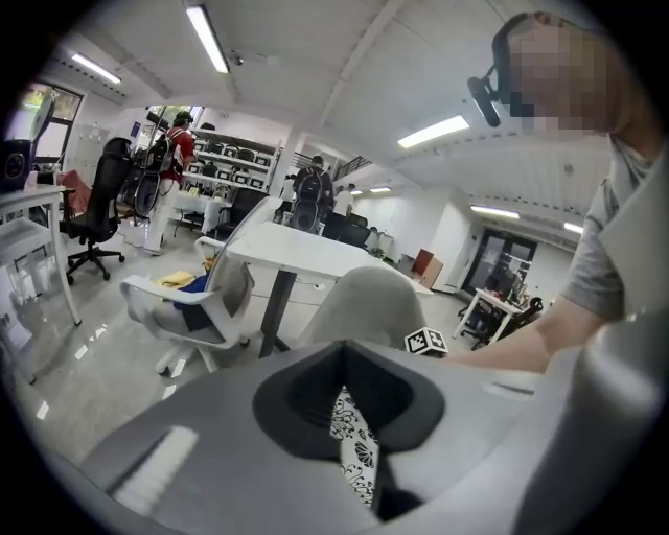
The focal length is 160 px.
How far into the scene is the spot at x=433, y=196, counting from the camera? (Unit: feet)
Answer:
11.8 ft
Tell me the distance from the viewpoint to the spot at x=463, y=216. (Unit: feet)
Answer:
11.5 ft
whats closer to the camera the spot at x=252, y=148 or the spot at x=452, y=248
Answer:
The spot at x=252, y=148
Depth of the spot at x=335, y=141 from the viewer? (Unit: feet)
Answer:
9.6 ft
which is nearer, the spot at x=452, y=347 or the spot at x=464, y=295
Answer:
The spot at x=452, y=347
